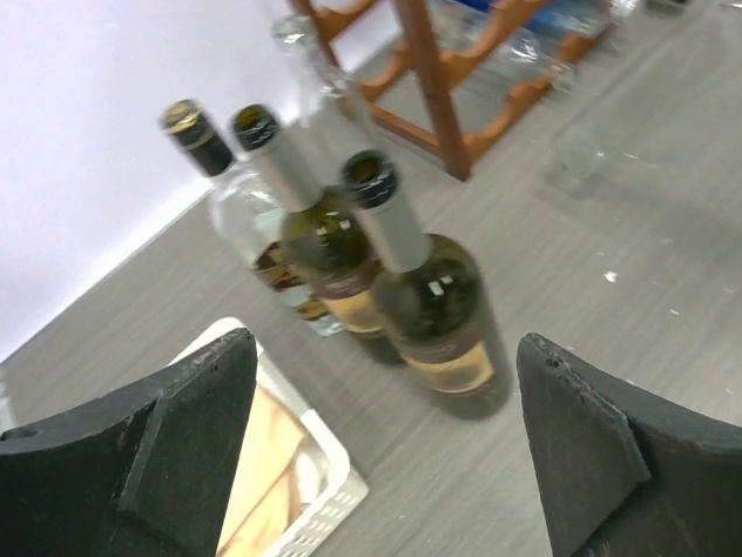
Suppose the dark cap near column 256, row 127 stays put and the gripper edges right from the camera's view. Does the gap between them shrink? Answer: no
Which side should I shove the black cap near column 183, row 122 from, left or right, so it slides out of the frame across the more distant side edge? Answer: left
